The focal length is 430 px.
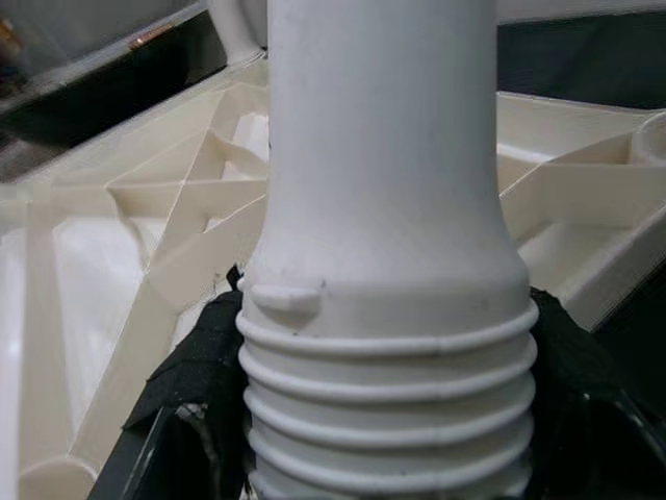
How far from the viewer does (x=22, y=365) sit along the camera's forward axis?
0.20 metres

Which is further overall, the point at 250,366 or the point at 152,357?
the point at 152,357

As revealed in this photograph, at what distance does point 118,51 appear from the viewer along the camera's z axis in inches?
20.11

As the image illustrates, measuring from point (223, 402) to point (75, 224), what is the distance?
33.9 centimetres

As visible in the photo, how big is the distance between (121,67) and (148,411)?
568 mm

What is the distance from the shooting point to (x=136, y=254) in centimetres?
26.5

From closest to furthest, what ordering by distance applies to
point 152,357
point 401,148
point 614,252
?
point 401,148 → point 614,252 → point 152,357

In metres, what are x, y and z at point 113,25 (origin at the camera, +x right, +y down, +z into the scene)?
(-0.270, -0.274, 0.516)

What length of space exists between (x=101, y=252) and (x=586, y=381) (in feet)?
0.97

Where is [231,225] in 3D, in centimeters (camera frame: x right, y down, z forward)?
(-5.2, -1.2, 21.6)

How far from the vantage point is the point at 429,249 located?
2.28 inches

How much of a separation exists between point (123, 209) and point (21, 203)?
145 millimetres

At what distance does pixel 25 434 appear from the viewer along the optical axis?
15.6 cm

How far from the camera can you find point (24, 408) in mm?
168

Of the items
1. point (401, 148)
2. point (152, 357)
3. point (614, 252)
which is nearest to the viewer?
point (401, 148)

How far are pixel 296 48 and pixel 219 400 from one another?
0.05m

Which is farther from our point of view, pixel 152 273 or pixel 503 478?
pixel 152 273

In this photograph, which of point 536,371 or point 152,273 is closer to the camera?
point 536,371

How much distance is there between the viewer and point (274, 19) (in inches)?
2.49

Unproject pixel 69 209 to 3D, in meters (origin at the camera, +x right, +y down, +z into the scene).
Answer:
(-0.230, -0.034, 0.366)

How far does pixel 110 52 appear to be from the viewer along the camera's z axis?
0.51 meters

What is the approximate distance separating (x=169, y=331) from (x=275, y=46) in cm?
15.8

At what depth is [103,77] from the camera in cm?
51.5
